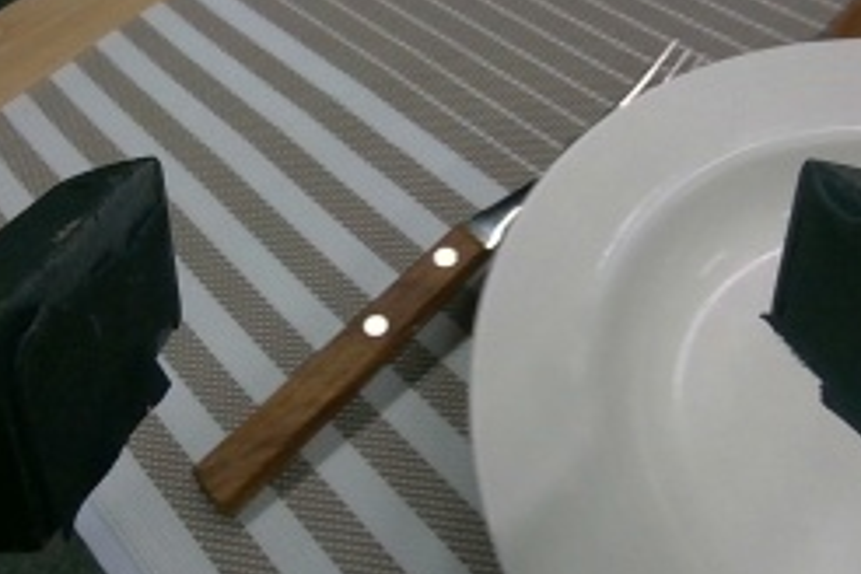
How far does the wooden handle at (260, 449) lie from the point of view of this shot? Measure in inches. A rough figure will do. Number only.

8

Work out how far the white plate at (708, 523) is from the camera's viewpoint. Measure in inches. A rough figure will do. Number only.

7

Give me the longest visible dimension of the wooden handle at (260, 449). Measure in inches. A rough figure will do. Number only.

4

Verify: width of the wooden handle at (260, 449) > 0.2 inches?

Yes.

what's the real distance the wooden handle at (260, 449) to the white plate at (708, 523)
Measure in inches. A rough figure will do. Number only.

4

